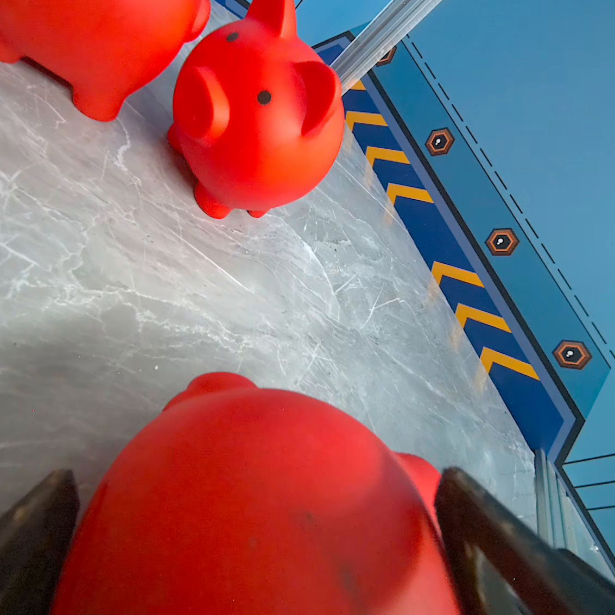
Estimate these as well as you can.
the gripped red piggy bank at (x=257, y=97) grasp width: 9.0 cm
